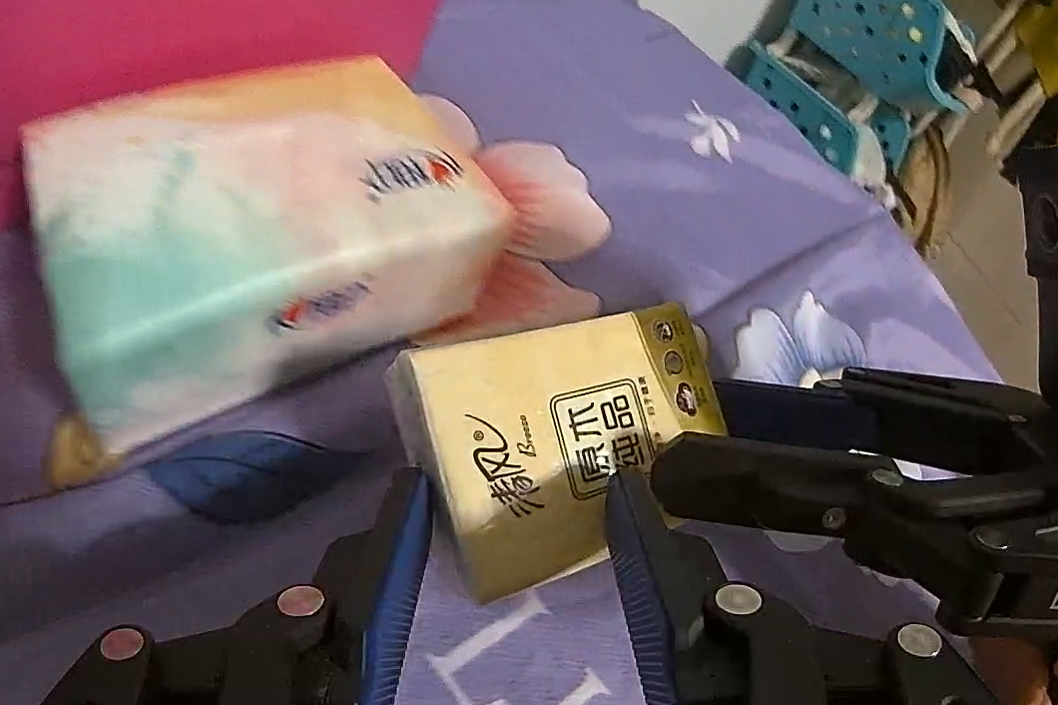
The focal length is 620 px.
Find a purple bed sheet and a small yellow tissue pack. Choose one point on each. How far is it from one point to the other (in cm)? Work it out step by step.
Purple bed sheet: at (719, 225), depth ≈ 30.4 cm
Small yellow tissue pack: at (548, 442), depth ≈ 12.4 cm
Offset in the image plane ≈ 12.3 cm
Depth offset = 30.4 − 12.4 = 18.0 cm
Distance = √(offset in the image plane² + depth offset²) = √(12.3² + 18.0²) = 21.8 cm
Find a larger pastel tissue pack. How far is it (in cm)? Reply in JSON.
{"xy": [259, 243], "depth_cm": 13.3}
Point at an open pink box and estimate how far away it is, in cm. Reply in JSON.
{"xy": [119, 45], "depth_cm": 13.6}
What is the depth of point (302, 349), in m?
0.154
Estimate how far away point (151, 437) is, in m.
0.136
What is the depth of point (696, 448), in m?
0.120
